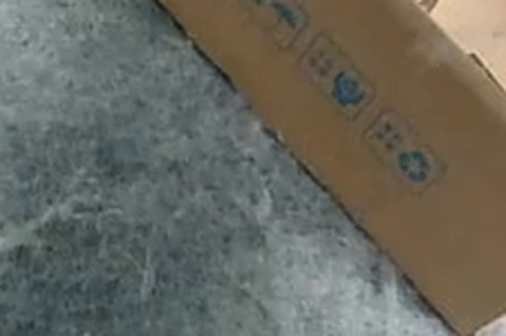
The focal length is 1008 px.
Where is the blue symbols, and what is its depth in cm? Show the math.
Pixel: (348, 90)
Opposite edges: (310, 49), (365, 105)
Apparent size = sqrt((365 - 310)^2 + (105 - 49)^2) = 78 px
True size: about 1.8 cm
Distance from the camera = focal length * true size / apparent size = 1008 * 1.8 / 78 = 23.3 cm
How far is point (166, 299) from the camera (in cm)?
21.3
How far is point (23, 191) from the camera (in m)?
0.214
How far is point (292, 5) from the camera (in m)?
0.229
